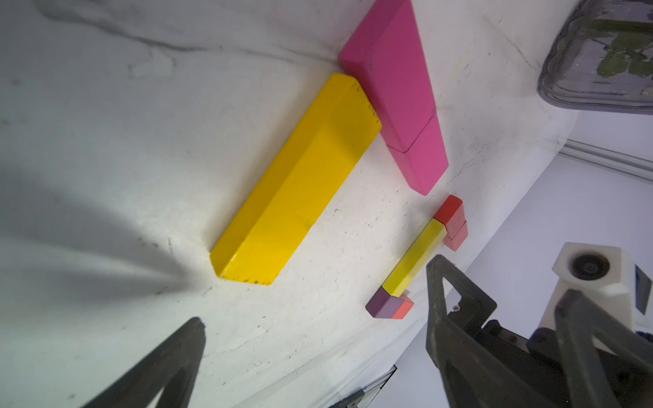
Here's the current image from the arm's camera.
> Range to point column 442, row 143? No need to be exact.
Roughly 14 cm
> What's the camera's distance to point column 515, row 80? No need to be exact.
Roughly 20 cm
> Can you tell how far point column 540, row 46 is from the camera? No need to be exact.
Roughly 20 cm
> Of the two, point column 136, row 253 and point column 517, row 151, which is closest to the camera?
Point column 136, row 253
